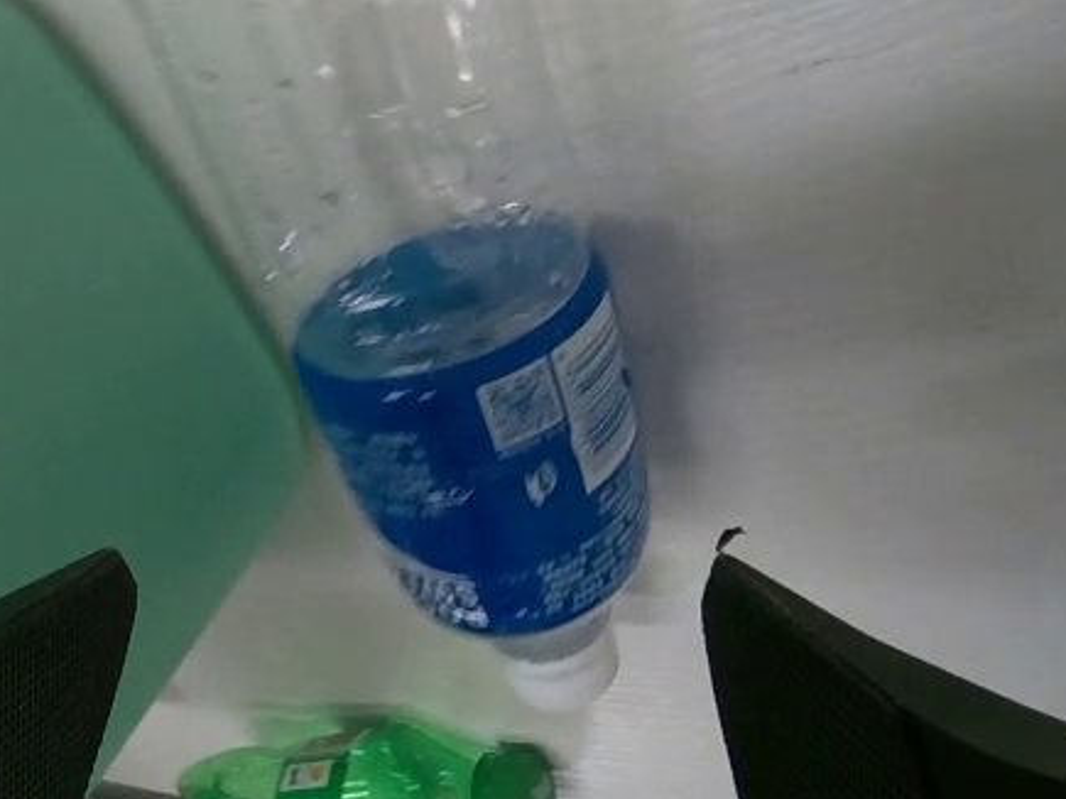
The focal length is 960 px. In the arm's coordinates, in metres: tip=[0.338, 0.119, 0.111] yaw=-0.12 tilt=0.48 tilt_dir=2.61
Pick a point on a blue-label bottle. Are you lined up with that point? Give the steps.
Blue-label bottle: pixel (493, 454)
Spot straight below the gripper: (503, 450)
Offset right in the picture ≈ -0.002 m
Offset up in the picture ≈ -0.001 m
Picture right, in the arm's axes = (cos(yaw), sin(yaw)) = (cos(-0.12), sin(-0.12)) = (0.993, -0.120)
Picture up, in the arm's axes = (-sin(yaw), cos(yaw)) = (0.120, 0.993)
Move = offset right × picture right + offset up × picture up = -0.002 × (0.993, -0.120) + (-0.001) × (0.120, 0.993) = (-0.002, -0.001) m
New position = tip + move = (0.338, 0.119) + (-0.002, -0.001) = (0.336, 0.118) m
Length of the move = √((-0.002)² + (-0.001)²) = 0.002 m
Lined up (within 0.02 m)? 0.002 < 0.02, so yes
